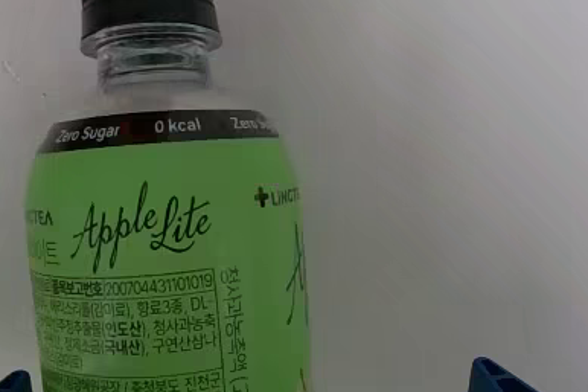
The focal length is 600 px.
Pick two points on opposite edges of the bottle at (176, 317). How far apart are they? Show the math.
Actual size ≈ 5.9 cm
Opposite edges: (36, 328), (308, 308)
Apparent size = √((308 - 36)² + (328 - 308)²) = 273 px
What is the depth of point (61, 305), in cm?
11.9
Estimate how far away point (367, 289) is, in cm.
17.6
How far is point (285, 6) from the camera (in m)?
0.17
